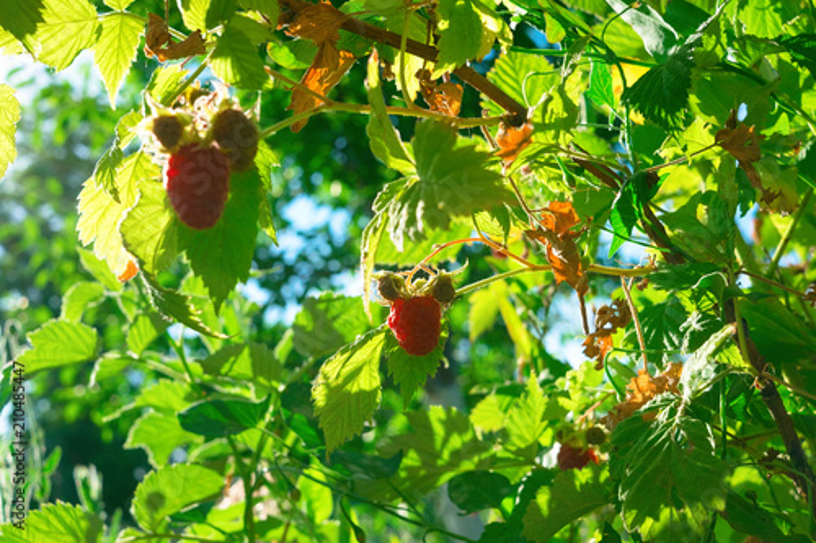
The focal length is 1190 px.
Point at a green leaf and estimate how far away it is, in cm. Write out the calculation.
Position in the image: (227, 240)
Edge pixels: (212, 302), (253, 170)
Size in the image = √((253 − 212)² + (302 − 170)²) = 138 px
Real size ≈ 3.9 cm
Distance = focal length × real size ÷ size in the image = 1190 × 3.9 ÷ 138 = 33.6 cm
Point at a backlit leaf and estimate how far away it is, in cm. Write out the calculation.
Position in the image: (350, 388)
Edge pixels: (327, 452), (376, 328)
Size in the image = √((376 − 327)² + (452 − 328)²) = 133 px
Real size ≈ 4.6 cm
Distance = focal length × real size ÷ size in the image = 1190 × 4.6 ÷ 133 = 41.2 cm
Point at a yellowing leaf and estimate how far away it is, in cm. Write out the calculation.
Position in the image: (111, 211)
Edge pixels: (97, 256), (134, 154)
Size in the image = √((134 − 97)² + (256 − 154)²) = 109 px
Real size ≈ 3.5 cm
Distance = focal length × real size ÷ size in the image = 1190 × 3.5 ÷ 109 = 38.2 cm
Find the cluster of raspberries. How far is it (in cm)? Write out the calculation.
Position in the image: (203, 157)
Edge pixels: (193, 227), (209, 97)
Size in the image = √((209 − 193)² + (227 − 97)²) = 131 px
Real size ≈ 3.7 cm
Distance = focal length × real size ÷ size in the image = 1190 × 3.7 ÷ 131 = 33.6 cm
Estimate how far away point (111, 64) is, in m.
0.386
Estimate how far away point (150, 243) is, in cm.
34.1
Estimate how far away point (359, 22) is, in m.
0.400
